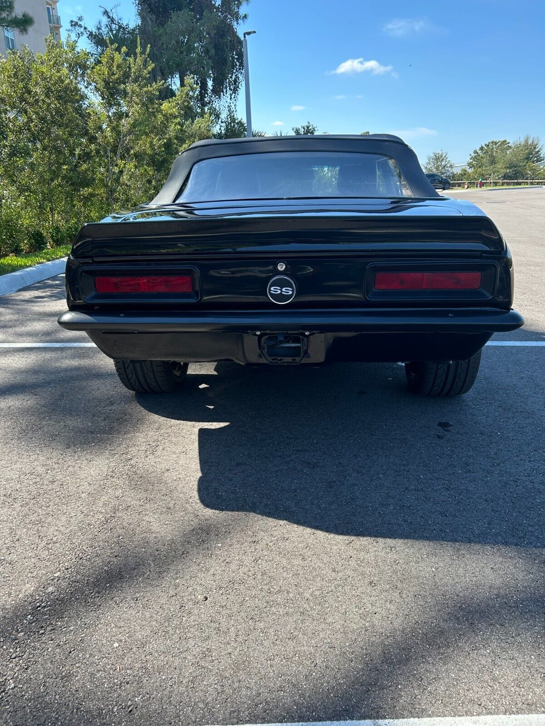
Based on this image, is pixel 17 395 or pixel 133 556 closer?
pixel 133 556

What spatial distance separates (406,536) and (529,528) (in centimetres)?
49

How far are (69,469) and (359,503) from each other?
1377 millimetres

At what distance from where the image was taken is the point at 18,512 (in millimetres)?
2365

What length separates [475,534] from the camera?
2.17 metres

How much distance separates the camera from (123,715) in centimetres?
143

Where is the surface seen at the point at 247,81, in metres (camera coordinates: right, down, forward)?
(-0.99, -11.07, 22.45)

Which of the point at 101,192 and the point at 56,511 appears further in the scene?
the point at 101,192

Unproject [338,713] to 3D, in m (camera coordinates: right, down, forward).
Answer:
(0.16, 0.88, 1.43)

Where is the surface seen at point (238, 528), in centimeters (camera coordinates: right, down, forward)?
(-13, 65, 223)

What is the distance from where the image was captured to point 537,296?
6645 mm

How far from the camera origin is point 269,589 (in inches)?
74.5

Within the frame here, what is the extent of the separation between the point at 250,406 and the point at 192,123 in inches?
703

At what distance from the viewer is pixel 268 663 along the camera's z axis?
5.21 feet

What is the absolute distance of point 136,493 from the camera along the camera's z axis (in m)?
2.51

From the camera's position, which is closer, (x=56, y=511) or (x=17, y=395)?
(x=56, y=511)

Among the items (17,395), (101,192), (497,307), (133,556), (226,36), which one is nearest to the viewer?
(133,556)

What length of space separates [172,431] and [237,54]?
2706cm

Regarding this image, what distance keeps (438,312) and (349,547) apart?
1072mm

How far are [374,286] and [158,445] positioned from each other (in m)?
1.38

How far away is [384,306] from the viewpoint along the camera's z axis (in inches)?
99.0

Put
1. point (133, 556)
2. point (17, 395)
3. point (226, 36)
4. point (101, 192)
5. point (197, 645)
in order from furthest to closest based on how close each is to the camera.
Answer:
point (226, 36), point (101, 192), point (17, 395), point (133, 556), point (197, 645)

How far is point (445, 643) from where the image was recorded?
5.41 feet
